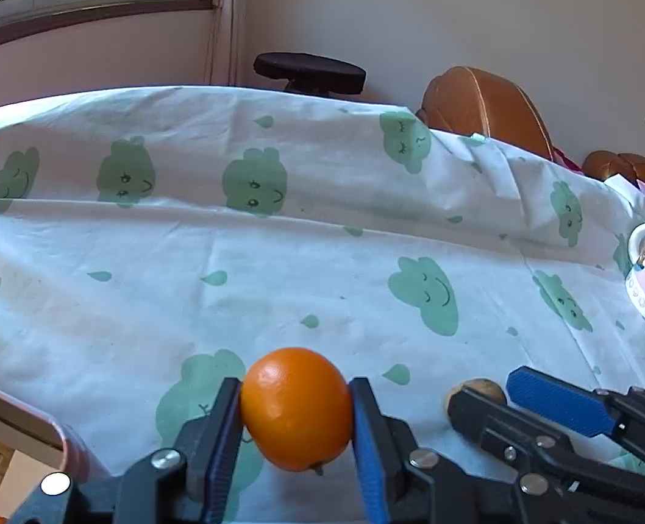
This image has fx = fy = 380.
Q: Quick one: how much further out is the spot at [409, 64] than the spot at [535, 130]?
(a) 97.4 centimeters
(b) 45.3 centimeters
(c) 30.9 centimeters
(d) 66.4 centimeters
A: (a) 97.4 centimeters
Q: Give an estimate of the distance between the spot at [535, 130] and the spot at [409, 64].
(a) 60.4 centimeters
(b) 538.0 centimeters
(c) 259.5 centimeters
(d) 125.2 centimeters
A: (d) 125.2 centimeters
Q: I want the one farther from the camera, the spot at [572, 83] or the spot at [473, 323].
(a) the spot at [572, 83]
(b) the spot at [473, 323]
A: (a) the spot at [572, 83]
Q: Of the two, the spot at [171, 275] and the spot at [458, 265], which is closest to the camera?
(a) the spot at [458, 265]
(b) the spot at [171, 275]
A: (b) the spot at [171, 275]
Q: Depth estimate for the spot at [410, 219], please.
(a) 17.4 centimeters
(b) 26.5 centimeters
(c) 11.4 centimeters
(d) 40.3 centimeters
A: (b) 26.5 centimeters
Q: How far is the spot at [473, 323] away from the spot at [171, 275]?
(a) 17.2 centimeters
(b) 40.8 centimeters
(c) 26.5 centimeters
A: (a) 17.2 centimeters
